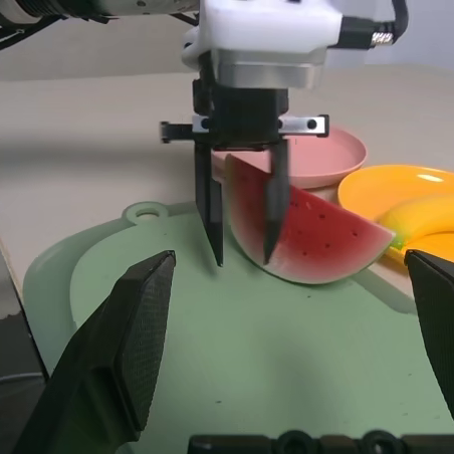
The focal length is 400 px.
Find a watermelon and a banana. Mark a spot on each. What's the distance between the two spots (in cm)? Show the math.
Watermelon: at (328, 243), depth ≈ 25.3 cm
Banana: at (418, 218), depth ≈ 31.5 cm
Gap across the image ≈ 8.5 cm
Depth gap = 31.5 - 25.3 = 6.2 cm
Straight-line distance = √(gap across the image² + depth gap²) = √(8.5² + 6.2²) = 10.5 cm
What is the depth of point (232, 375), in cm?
20.5
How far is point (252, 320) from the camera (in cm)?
23.9
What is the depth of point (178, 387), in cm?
19.6
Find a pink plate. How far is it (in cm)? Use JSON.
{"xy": [321, 161], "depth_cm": 44.4}
